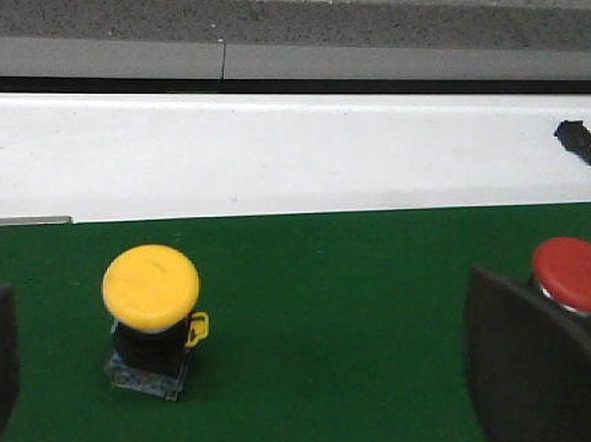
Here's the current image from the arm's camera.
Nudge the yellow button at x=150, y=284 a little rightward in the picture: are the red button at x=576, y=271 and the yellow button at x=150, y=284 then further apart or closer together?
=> closer together
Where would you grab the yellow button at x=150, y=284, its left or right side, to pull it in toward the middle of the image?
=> right
